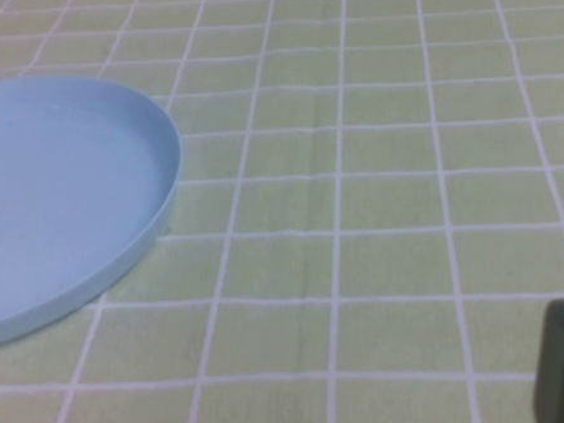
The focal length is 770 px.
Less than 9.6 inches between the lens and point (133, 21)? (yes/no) no
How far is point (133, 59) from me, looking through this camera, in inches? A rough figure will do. 21
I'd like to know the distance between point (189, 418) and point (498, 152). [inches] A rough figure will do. 8
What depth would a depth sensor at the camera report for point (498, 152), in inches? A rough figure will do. 16
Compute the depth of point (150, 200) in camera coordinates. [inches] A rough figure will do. 16
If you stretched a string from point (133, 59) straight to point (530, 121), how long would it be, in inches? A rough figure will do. 10
